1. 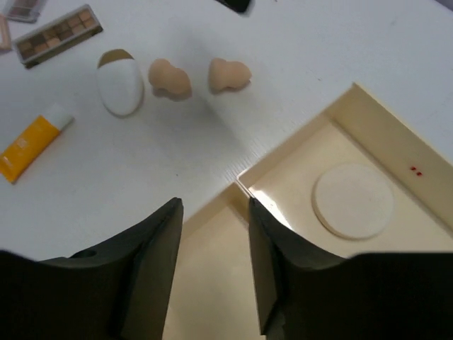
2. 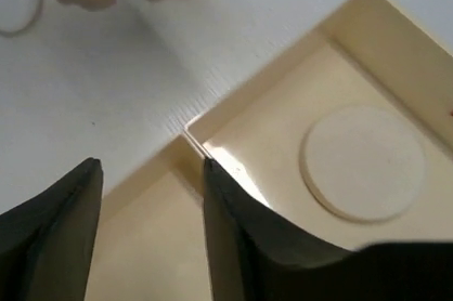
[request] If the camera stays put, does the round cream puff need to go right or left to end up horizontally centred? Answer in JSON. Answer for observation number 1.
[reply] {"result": "left"}
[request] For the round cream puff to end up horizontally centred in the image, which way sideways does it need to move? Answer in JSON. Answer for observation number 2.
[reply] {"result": "left"}
